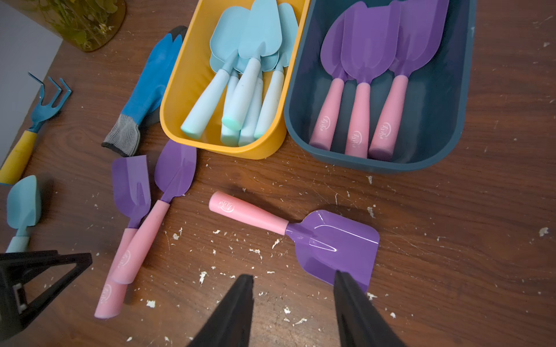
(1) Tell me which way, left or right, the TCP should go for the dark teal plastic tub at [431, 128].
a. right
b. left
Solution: a
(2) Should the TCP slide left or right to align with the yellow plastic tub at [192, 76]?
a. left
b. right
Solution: a
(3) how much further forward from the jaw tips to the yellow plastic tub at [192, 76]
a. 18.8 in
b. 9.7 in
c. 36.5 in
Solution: b
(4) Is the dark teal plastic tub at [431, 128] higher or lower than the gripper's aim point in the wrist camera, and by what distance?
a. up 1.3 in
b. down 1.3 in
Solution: a
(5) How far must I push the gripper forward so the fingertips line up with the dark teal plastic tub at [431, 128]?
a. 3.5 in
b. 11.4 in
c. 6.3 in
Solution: c
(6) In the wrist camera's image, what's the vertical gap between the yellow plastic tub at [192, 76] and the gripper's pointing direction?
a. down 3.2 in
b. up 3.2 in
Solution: b
